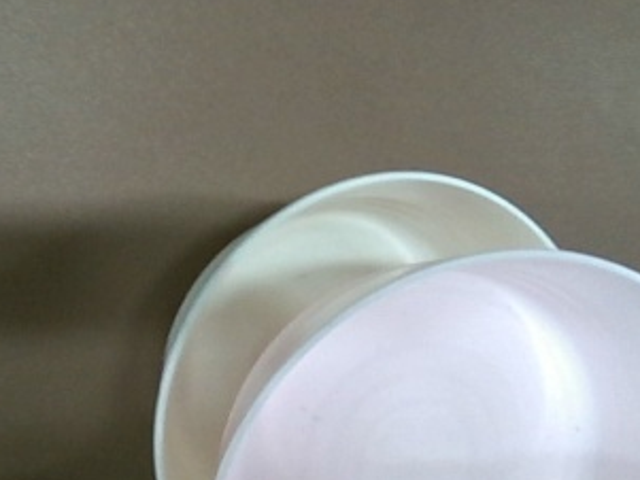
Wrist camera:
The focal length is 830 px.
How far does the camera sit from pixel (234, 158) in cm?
22.9cm.
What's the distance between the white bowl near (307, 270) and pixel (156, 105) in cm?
6.3cm.
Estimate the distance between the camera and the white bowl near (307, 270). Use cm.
23.5cm.
